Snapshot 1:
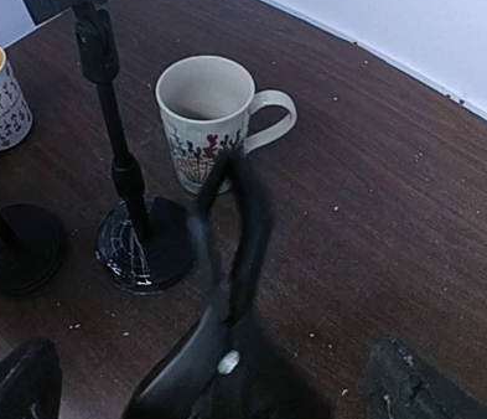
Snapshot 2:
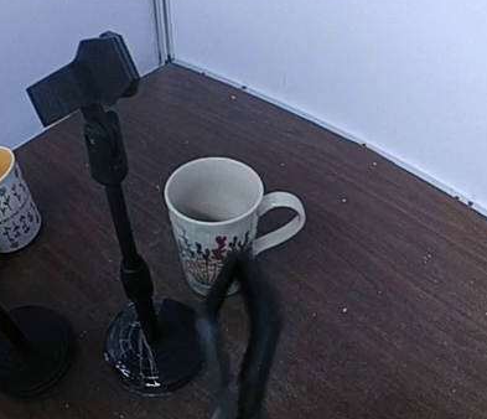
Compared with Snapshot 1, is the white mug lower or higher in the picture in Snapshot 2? lower
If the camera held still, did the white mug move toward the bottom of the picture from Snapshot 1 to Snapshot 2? yes
